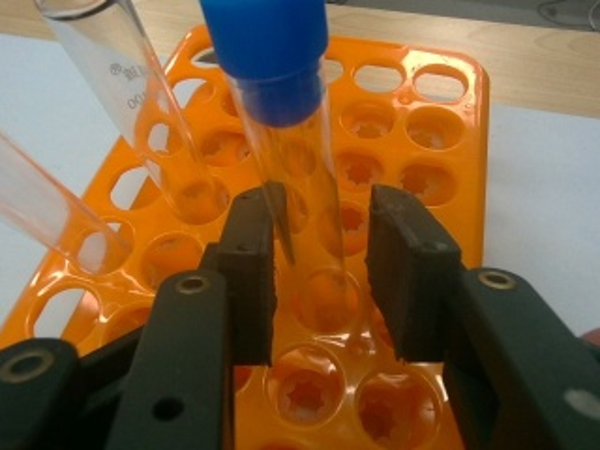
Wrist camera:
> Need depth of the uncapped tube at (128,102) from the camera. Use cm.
8.4 cm
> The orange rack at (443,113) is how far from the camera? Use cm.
14.2 cm
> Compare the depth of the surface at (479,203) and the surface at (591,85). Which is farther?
the surface at (591,85)
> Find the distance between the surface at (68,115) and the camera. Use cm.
21.8 cm
